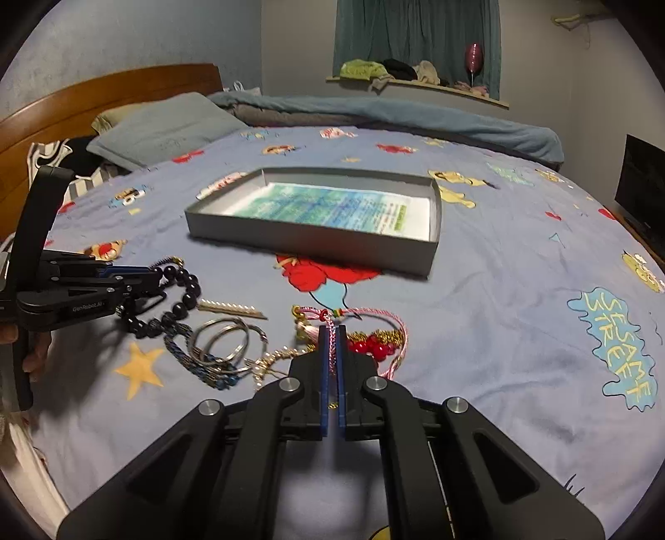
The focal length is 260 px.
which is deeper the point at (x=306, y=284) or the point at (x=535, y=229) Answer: The point at (x=535, y=229).
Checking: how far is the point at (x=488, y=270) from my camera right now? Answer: Roughly 8.6 inches.
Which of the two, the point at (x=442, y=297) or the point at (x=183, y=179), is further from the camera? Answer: The point at (x=183, y=179).
